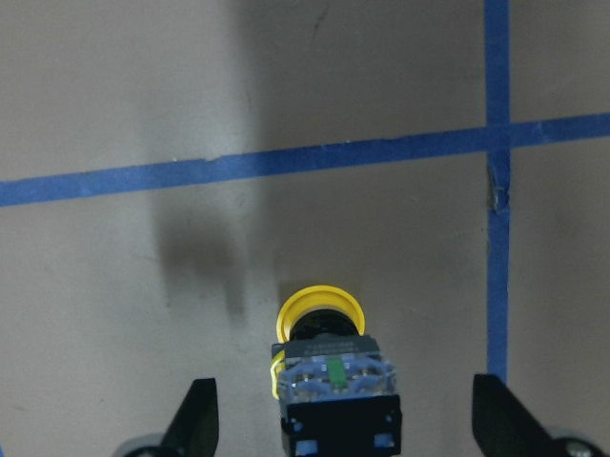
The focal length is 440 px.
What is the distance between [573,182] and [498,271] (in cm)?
5.0

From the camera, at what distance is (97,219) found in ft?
0.595

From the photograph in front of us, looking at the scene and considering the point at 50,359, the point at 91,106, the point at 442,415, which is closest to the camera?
the point at 91,106

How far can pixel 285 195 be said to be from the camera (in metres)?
0.185

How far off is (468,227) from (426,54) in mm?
75

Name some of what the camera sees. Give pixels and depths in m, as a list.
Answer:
- yellow button [332,374]: 0.140 m

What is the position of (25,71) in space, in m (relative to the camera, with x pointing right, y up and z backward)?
(-0.107, 0.059, -0.165)

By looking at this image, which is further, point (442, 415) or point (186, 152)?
point (442, 415)

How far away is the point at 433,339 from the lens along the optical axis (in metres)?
0.207

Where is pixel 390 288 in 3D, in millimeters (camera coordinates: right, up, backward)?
(37, -28, -199)

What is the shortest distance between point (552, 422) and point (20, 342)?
0.847 feet

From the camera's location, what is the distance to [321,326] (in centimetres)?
17.6

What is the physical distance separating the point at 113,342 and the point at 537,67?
0.704 feet

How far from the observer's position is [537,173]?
0.190m

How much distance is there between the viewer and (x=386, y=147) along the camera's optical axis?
18.2cm

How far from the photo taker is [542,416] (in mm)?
224

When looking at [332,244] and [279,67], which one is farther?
[332,244]

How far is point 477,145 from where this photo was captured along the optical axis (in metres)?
0.185
